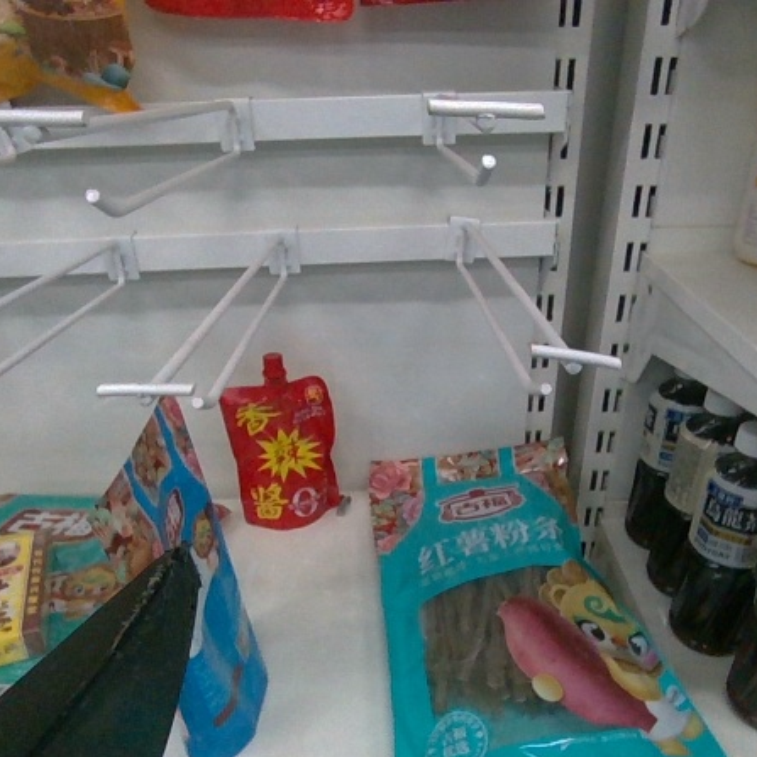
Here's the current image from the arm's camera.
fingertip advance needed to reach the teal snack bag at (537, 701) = 204 millimetres
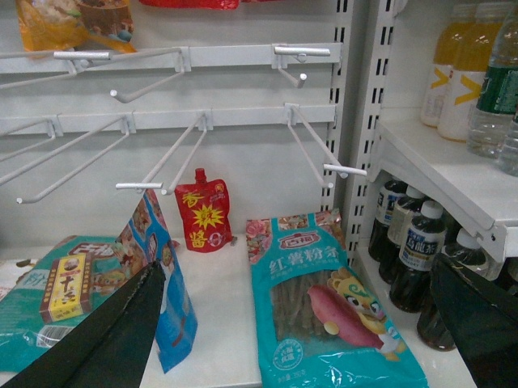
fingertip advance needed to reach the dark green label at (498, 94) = 337 millimetres
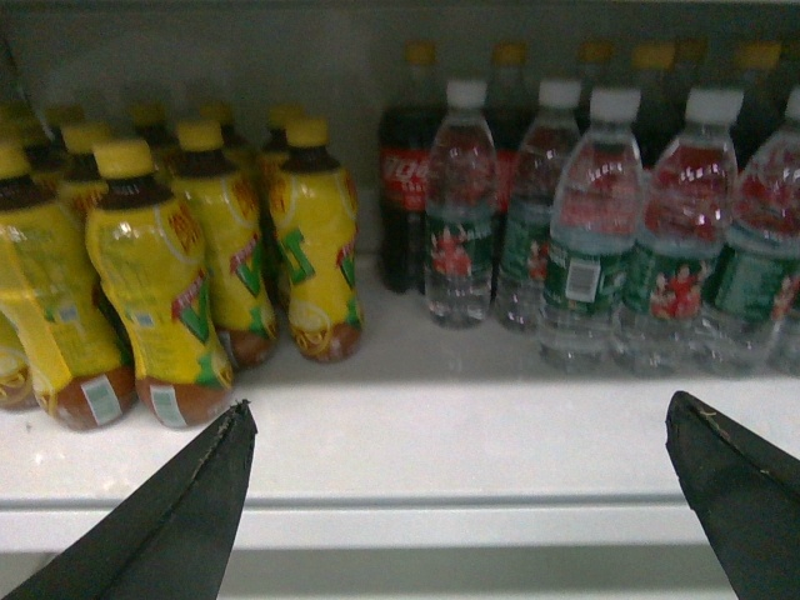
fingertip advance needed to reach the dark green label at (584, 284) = 271 millimetres
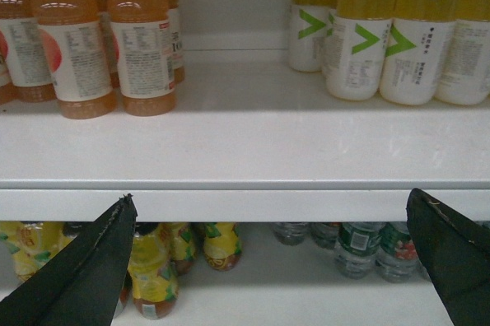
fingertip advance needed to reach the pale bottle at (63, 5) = 280 millimetres
